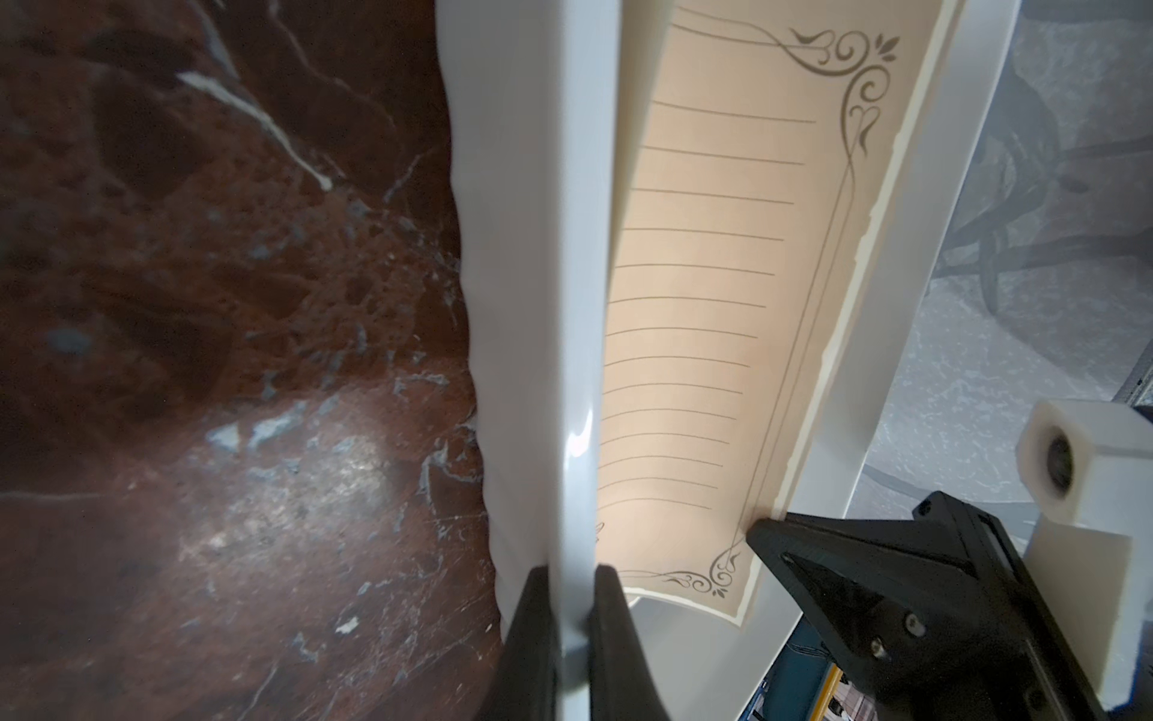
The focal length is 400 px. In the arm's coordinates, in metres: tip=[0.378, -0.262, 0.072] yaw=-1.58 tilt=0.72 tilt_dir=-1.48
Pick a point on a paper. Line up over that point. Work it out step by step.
Paper: pixel (790, 88)
Where the gripper would land: (457, 462)
Gap right in the image ~ 0.117 m
Gap up in the image ~ 0.109 m
Image right, in the arm's axes = (cos(yaw), sin(yaw)) = (cos(-1.58), sin(-1.58)) = (-0.009, -1.000)
Image up, in the arm's axes = (-sin(yaw), cos(yaw)) = (1.000, -0.009)
Move = gap right * image right + gap up * image up = 0.117 * (-0.009, -1.000) + 0.109 * (1.000, -0.009) = (0.108, -0.118) m
Target = tip + move = (0.378, -0.262) + (0.108, -0.118) = (0.486, -0.380) m
Length of the move = sqrt(0.108**2 + (-0.118)**2) = 0.160 m
Lined up already (within 0.02 m)? 0.160 >= 0.02, so no
